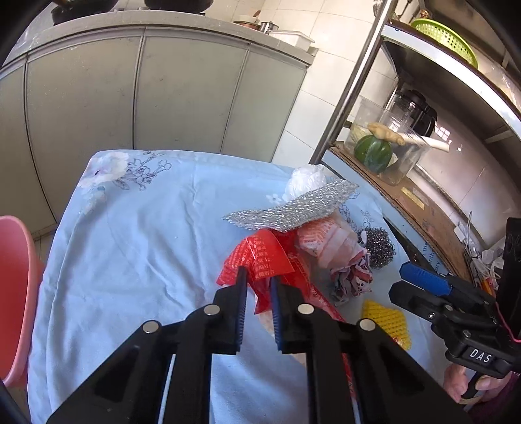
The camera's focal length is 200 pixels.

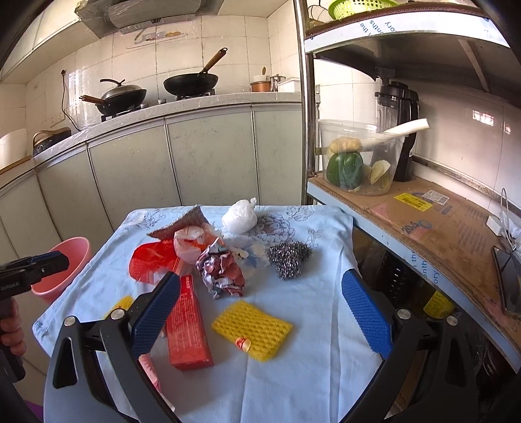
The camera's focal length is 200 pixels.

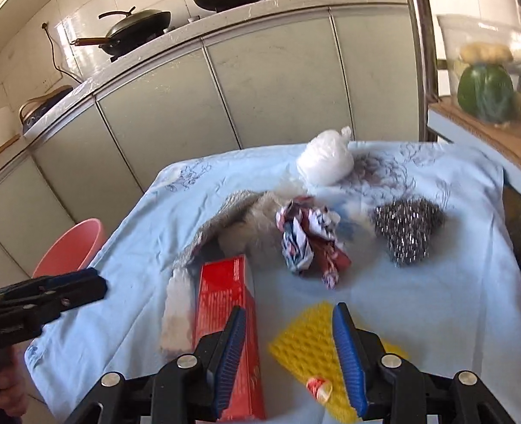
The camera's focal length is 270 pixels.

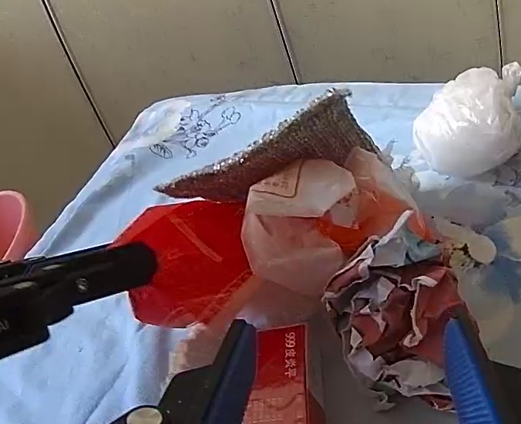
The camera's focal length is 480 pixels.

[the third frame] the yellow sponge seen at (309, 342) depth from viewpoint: 15 centimetres
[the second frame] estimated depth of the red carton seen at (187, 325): 19 centimetres
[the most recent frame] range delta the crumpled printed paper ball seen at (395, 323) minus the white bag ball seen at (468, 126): -8 centimetres
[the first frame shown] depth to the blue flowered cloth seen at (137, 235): 18 centimetres
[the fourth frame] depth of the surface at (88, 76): 85 centimetres
